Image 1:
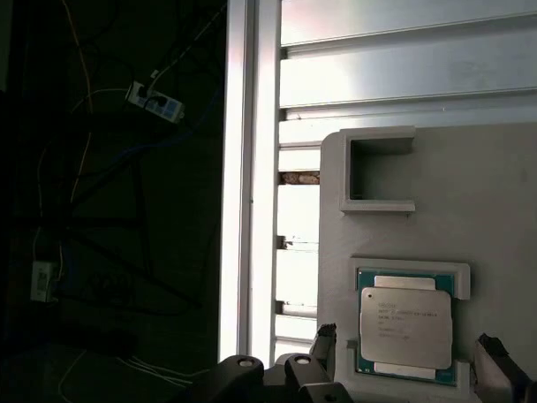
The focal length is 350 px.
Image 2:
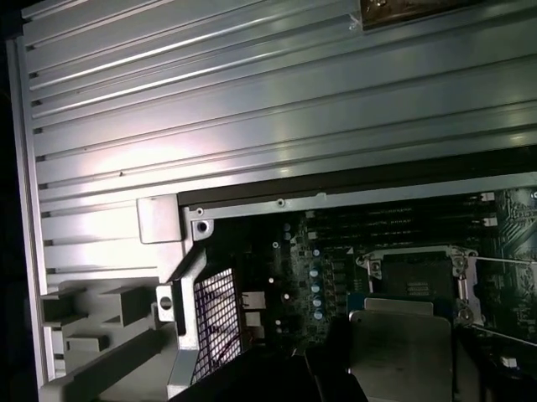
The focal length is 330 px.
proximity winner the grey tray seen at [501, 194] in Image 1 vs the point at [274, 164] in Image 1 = grey tray seen at [501, 194] in Image 1
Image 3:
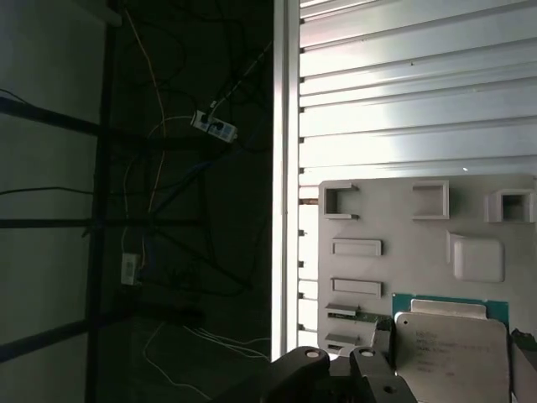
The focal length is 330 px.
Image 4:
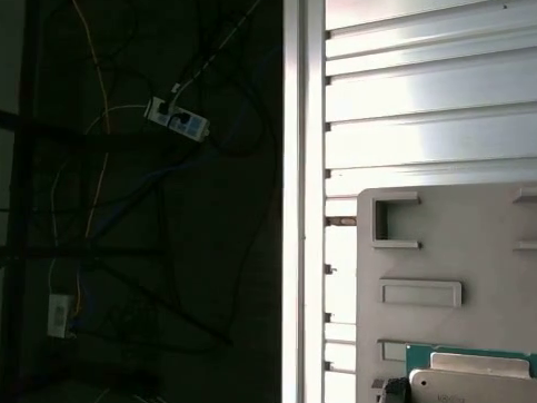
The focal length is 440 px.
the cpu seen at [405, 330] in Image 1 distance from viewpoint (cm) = 17.5
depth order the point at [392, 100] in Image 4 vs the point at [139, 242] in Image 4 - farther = point at [139, 242] in Image 4
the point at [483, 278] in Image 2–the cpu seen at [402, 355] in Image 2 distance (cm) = 18.8
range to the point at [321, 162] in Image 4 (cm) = 36.4
